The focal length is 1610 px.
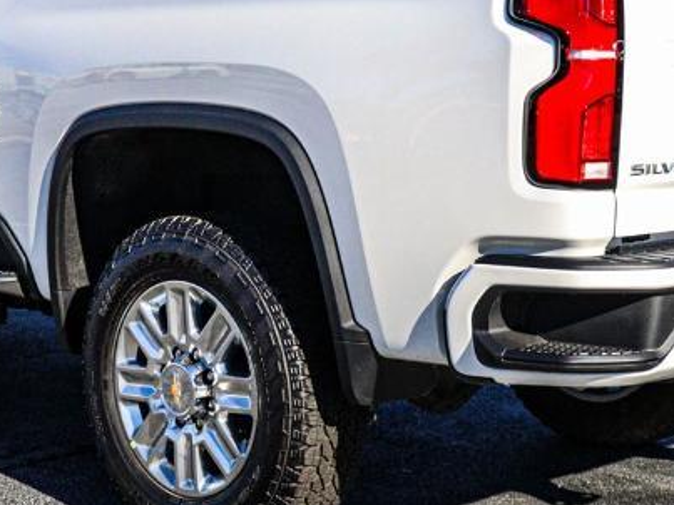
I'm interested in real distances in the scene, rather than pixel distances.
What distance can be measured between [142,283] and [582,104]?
4.77 ft

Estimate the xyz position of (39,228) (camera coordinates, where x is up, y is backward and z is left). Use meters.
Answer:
(0.07, -4.74, 0.88)

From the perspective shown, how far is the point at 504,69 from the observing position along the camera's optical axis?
11.4 feet

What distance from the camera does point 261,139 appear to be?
3.98 meters

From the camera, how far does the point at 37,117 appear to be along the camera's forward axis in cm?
464

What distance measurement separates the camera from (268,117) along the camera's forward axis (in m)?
3.98

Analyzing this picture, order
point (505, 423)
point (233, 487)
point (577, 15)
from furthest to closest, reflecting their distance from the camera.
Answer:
point (505, 423), point (233, 487), point (577, 15)

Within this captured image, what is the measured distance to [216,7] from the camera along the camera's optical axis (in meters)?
4.12

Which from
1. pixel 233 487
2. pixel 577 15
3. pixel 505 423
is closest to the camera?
pixel 577 15

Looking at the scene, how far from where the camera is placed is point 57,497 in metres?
4.84

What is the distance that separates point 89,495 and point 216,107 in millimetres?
1406

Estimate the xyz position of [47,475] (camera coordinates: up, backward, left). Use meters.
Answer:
(-0.71, -5.08, 0.92)

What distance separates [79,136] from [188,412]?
83 cm

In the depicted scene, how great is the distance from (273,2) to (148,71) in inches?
19.2

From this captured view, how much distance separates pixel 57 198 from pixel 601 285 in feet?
5.95

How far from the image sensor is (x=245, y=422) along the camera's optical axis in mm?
4243

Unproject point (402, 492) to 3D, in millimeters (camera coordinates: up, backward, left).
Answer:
(-739, -4965, -200)

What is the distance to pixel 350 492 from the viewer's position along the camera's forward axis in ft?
16.3

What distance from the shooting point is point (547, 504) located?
4.87 m

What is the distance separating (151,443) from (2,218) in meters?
0.92

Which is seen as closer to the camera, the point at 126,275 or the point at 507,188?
the point at 507,188

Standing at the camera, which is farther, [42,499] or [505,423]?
[505,423]

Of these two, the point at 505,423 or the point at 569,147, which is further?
the point at 505,423
